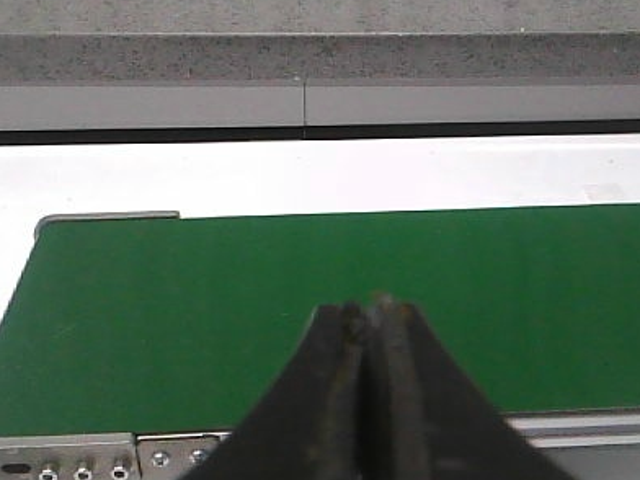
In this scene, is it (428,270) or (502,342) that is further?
(428,270)

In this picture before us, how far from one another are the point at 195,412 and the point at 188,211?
0.25m

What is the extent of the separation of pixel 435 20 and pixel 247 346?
1.146 feet

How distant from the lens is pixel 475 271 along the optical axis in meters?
0.43

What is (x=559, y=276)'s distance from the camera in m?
0.42

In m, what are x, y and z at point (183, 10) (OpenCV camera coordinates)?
(-0.110, -0.184, 0.638)

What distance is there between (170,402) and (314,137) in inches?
13.76

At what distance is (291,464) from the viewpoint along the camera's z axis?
0.08m

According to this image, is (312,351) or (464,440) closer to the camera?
(464,440)

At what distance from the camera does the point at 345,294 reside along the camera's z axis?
1.364 feet

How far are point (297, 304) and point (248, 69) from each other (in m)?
0.27

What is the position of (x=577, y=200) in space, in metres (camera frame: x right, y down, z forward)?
(0.194, -0.030, 0.594)

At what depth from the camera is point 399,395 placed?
91mm

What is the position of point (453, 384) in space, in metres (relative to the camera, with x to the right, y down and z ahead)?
(0.015, 0.016, 0.093)

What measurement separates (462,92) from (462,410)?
1.905 feet

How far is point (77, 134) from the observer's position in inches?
26.13

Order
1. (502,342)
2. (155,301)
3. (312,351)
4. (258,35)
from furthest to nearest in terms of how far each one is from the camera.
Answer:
(258,35), (155,301), (502,342), (312,351)

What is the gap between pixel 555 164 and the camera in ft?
2.07

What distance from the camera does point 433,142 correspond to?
0.66 meters

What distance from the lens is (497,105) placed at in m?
0.65

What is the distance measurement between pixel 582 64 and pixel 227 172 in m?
0.29

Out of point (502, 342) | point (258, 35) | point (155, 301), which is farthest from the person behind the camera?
point (258, 35)

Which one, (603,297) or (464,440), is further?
(603,297)
